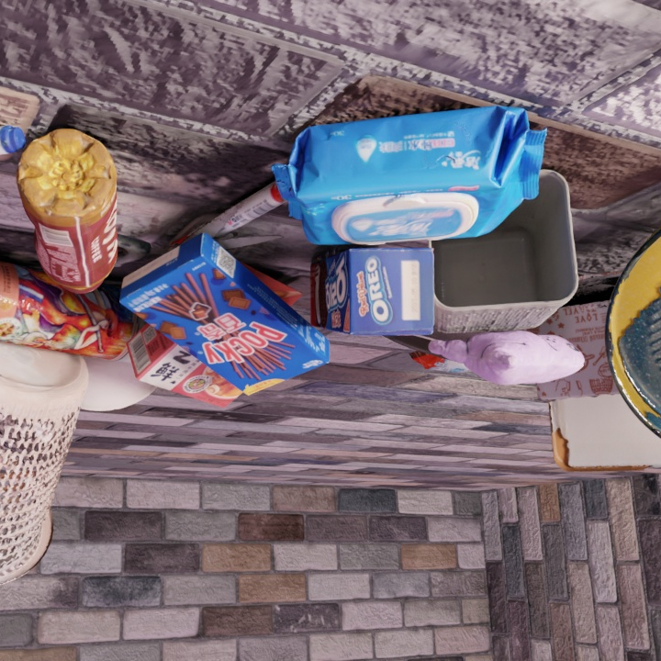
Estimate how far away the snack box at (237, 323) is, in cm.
65.4
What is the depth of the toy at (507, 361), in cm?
62.1
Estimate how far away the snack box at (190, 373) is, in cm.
73.9
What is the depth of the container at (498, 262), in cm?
59.4
